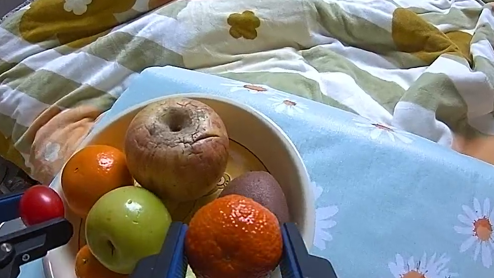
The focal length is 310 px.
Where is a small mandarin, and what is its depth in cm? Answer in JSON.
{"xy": [234, 246], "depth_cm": 9.9}
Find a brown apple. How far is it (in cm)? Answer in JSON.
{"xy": [178, 145], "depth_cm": 18.2}
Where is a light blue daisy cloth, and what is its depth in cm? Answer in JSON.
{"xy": [417, 220], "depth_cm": 19.1}
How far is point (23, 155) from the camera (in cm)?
63.1
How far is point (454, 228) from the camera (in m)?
0.18
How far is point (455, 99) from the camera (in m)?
0.36
